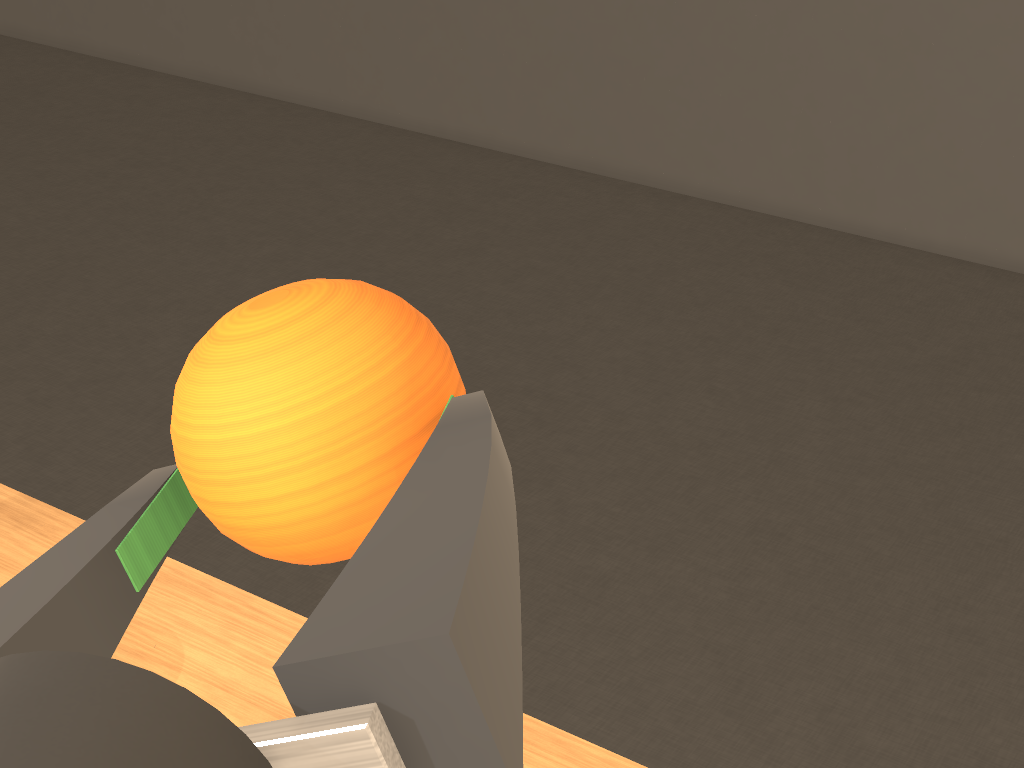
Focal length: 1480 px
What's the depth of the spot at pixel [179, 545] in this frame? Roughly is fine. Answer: Approx. 2.4 metres.
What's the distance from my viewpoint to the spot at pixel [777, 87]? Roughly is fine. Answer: Approx. 3.7 metres.
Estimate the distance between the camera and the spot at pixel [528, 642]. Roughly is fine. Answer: Approx. 2.2 metres.
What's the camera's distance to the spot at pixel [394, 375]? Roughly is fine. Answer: Approx. 0.3 metres.
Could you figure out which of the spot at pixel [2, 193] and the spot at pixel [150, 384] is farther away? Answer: The spot at pixel [2, 193].
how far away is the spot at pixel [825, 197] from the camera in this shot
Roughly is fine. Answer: Approx. 3.8 metres.
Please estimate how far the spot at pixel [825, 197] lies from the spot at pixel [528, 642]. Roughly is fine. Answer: Approx. 2.0 metres.
